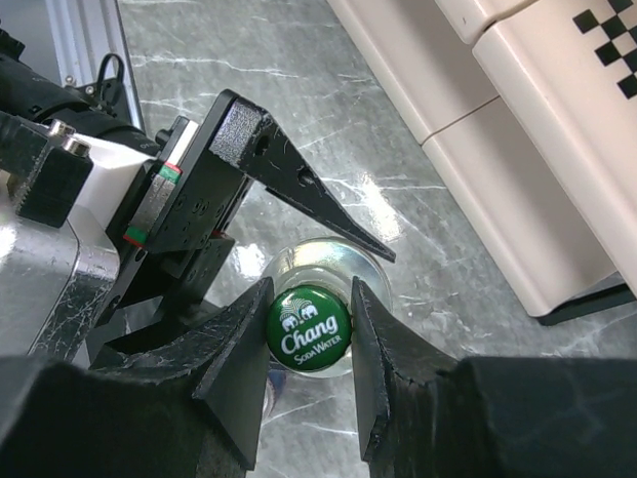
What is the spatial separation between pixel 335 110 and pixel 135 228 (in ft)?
1.291

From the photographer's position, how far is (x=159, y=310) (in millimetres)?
185

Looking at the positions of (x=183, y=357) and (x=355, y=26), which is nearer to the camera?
(x=183, y=357)

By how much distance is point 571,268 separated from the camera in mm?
426

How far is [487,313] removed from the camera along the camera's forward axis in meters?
0.454

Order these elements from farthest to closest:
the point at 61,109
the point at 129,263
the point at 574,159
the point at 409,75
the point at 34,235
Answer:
the point at 409,75
the point at 574,159
the point at 61,109
the point at 129,263
the point at 34,235

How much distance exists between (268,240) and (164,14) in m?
0.324

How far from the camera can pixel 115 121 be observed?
17.8 centimetres

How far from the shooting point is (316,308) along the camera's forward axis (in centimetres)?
11.0

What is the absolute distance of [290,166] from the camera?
15.8 centimetres

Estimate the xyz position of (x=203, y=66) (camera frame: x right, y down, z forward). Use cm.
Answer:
(-14.5, -21.8, 50.7)

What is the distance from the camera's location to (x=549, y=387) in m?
0.033

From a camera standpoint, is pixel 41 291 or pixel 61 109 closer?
pixel 41 291

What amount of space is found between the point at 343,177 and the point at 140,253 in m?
0.357

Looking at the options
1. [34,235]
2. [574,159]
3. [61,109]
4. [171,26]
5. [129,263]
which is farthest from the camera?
[171,26]

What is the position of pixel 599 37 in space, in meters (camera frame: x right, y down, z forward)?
(0.175, -0.125, 0.244)

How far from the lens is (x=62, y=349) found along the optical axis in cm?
9.0

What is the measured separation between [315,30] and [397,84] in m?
0.132

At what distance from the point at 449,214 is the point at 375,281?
322mm

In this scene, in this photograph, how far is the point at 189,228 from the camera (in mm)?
155

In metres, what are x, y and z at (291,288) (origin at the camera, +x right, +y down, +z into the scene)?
(-0.008, 0.016, 0.128)

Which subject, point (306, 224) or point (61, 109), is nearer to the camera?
point (61, 109)

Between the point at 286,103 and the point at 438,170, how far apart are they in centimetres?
20.0
